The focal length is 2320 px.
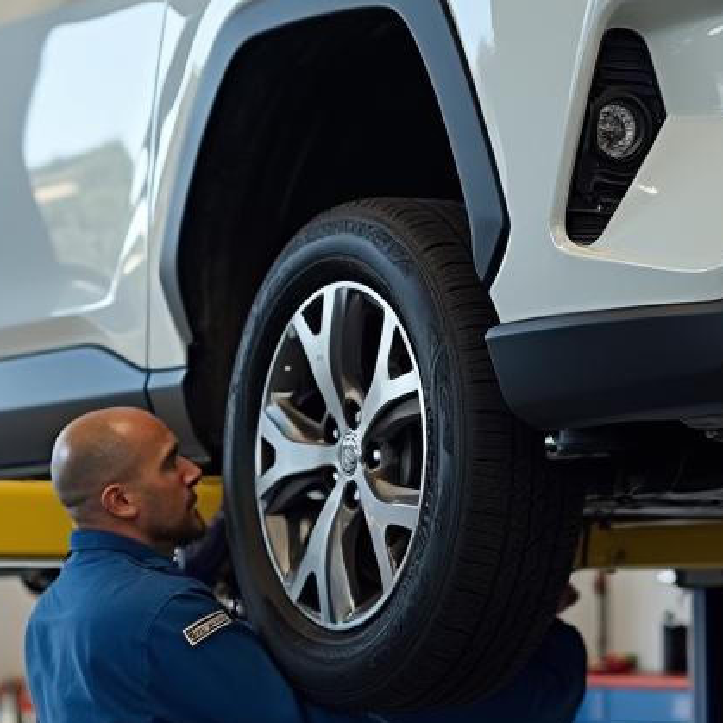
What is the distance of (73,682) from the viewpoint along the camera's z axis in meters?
3.24

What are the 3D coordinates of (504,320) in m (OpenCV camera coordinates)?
(0.16, -0.05, 2.62)

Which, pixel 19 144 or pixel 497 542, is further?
pixel 19 144

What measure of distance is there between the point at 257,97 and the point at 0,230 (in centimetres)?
71

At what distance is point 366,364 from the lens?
9.41ft

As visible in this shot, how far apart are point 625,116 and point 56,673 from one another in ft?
4.08

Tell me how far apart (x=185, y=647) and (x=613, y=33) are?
1012 millimetres

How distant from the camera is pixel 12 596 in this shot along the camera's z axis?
9801mm

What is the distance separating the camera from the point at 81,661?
10.4 ft

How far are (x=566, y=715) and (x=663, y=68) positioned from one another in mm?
1354

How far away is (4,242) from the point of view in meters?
3.80

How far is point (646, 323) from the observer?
8.10ft

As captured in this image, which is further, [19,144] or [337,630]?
[19,144]

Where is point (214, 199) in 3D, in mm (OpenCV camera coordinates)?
(-210, -233, 3328)

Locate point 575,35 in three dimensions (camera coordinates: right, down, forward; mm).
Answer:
(234, -357, 2555)

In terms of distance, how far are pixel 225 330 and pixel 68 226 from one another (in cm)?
42

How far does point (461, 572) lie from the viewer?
8.68 ft

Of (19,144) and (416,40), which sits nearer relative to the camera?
(416,40)

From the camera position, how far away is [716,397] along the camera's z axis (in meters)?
2.45

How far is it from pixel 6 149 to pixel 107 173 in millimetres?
360

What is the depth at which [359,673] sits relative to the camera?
9.14ft
